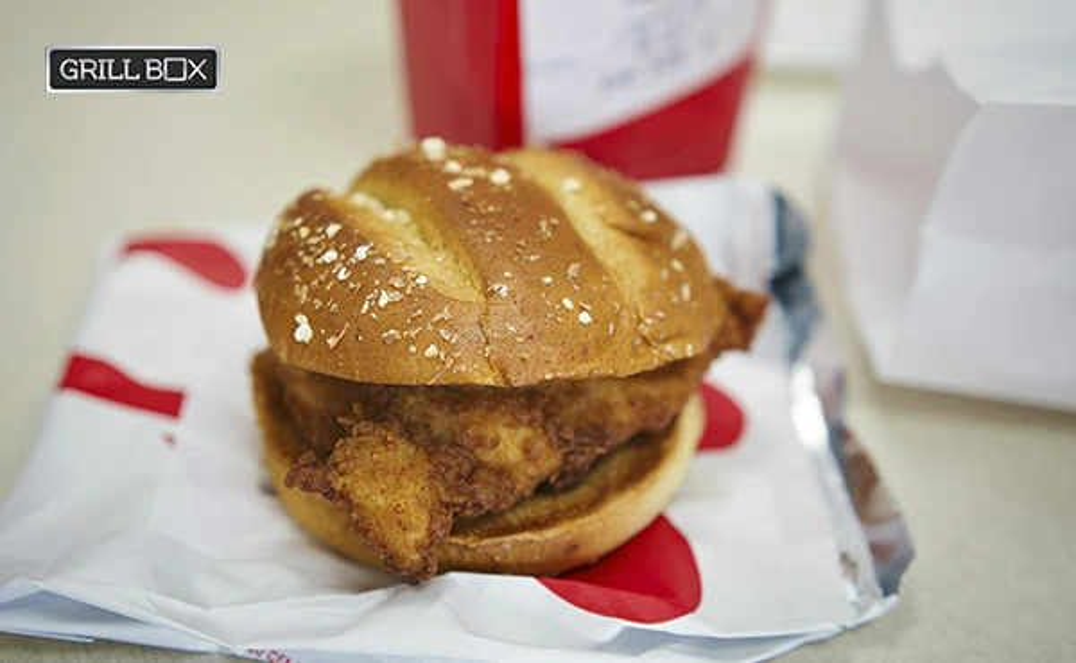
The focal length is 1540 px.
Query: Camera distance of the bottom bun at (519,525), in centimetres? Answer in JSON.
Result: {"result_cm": 34.5}
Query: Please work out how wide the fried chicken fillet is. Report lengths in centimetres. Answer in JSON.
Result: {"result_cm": 10.9}
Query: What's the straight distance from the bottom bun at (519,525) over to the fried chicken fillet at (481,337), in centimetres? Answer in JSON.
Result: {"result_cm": 4.7}
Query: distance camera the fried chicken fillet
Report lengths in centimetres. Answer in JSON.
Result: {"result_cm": 32.6}
